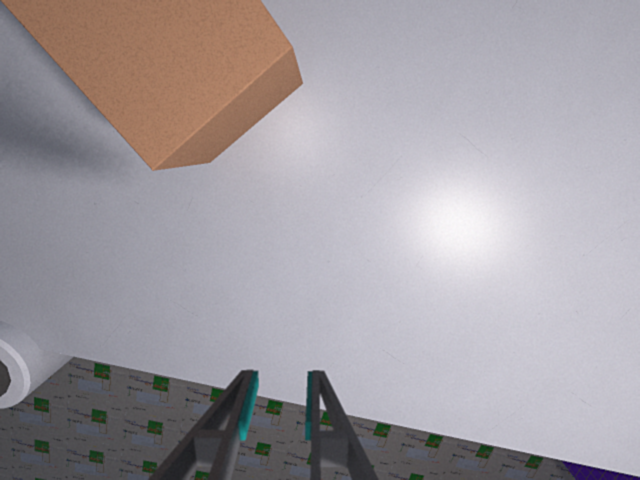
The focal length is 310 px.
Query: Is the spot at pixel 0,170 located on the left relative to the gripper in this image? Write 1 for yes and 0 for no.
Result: 1
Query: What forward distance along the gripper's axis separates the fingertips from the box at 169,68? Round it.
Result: Roughly 8 cm
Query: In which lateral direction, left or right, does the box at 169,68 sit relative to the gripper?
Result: Left
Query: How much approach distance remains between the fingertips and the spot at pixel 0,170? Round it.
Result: Roughly 18 cm
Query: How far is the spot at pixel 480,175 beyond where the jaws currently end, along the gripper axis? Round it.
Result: Roughly 17 cm
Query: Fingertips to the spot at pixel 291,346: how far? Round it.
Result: Roughly 21 cm
